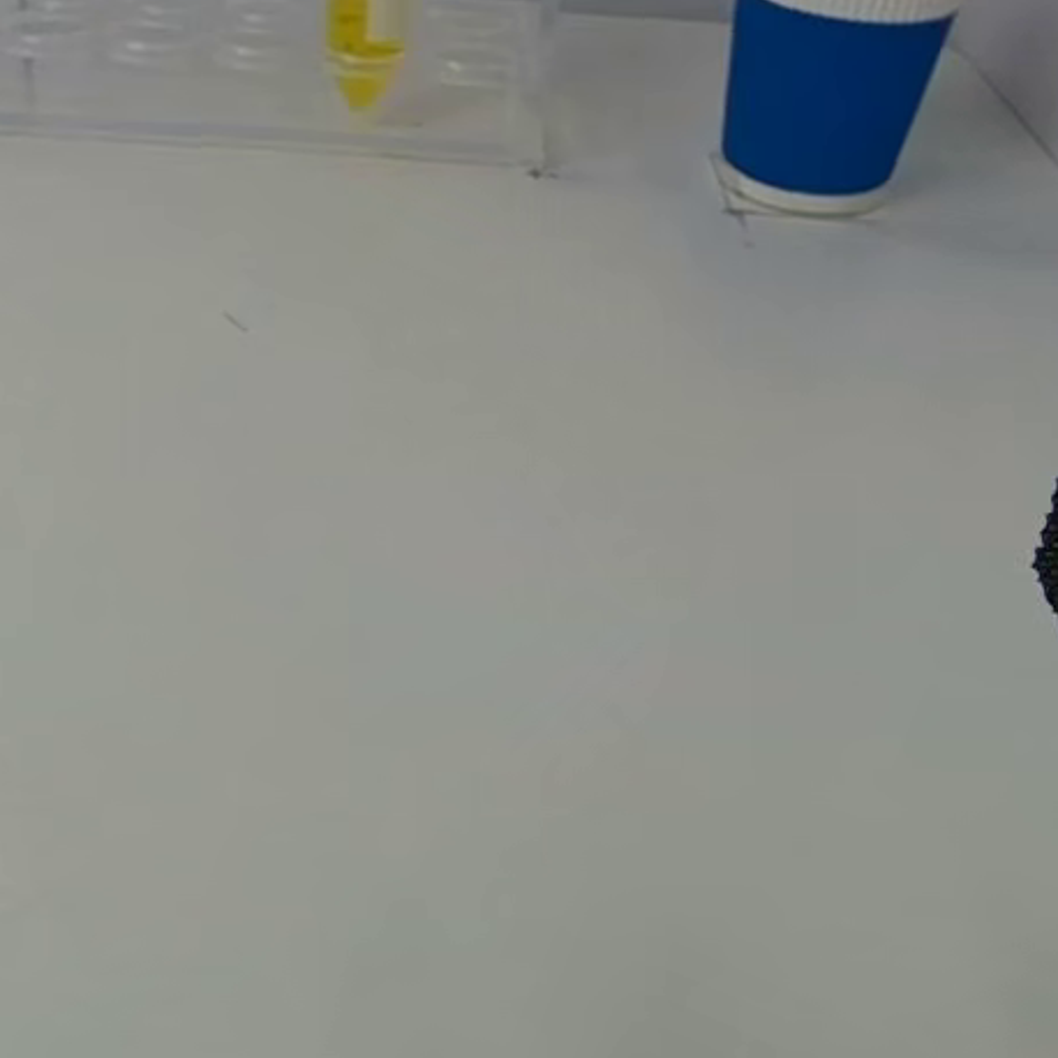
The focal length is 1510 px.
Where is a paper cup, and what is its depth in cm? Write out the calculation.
Pixel: (846, 5)
Edge pixels: (733, 37), (936, 57)
Size in the image = √((936 − 733)² + (57 − 37)²) = 204 px
True size ≈ 6.3 cm
Distance = focal length × true size / size in the image = 1510 × 6.3 / 204 = 46.6 cm
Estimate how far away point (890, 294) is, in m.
0.47
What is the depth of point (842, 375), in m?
0.43
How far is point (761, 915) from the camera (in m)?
0.27
